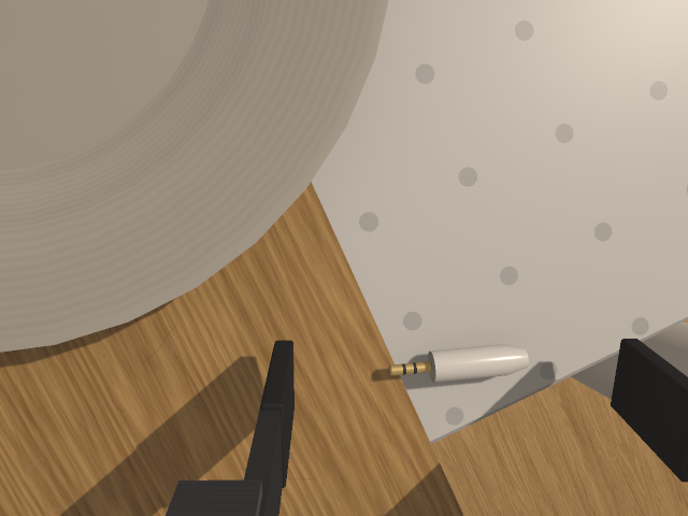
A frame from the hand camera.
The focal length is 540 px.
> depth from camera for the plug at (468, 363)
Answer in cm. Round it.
17 cm
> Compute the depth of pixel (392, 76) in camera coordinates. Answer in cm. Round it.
17 cm
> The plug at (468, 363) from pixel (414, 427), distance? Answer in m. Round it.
0.03 m
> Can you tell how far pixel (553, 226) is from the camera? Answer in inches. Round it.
7 in
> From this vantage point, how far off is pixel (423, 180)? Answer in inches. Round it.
7 in
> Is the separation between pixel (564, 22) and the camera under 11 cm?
no
